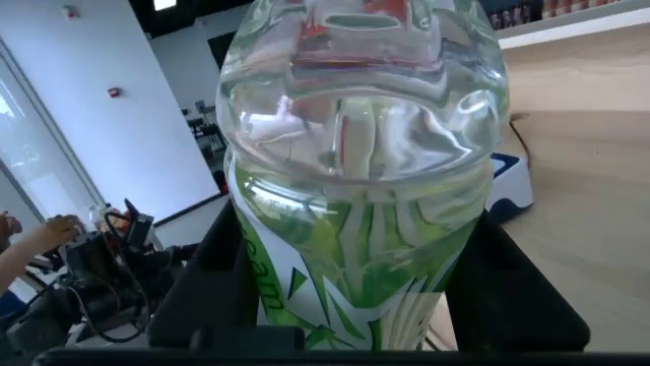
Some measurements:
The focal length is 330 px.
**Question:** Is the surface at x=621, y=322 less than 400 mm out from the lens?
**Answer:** yes

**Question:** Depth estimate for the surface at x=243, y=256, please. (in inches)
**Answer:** 3.3 in

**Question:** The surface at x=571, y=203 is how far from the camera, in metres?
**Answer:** 0.402 m

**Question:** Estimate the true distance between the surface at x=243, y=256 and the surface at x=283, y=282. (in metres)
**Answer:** 0.012 m

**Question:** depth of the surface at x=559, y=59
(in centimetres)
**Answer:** 63.7 cm

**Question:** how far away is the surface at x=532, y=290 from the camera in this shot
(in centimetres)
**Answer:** 7.2 cm

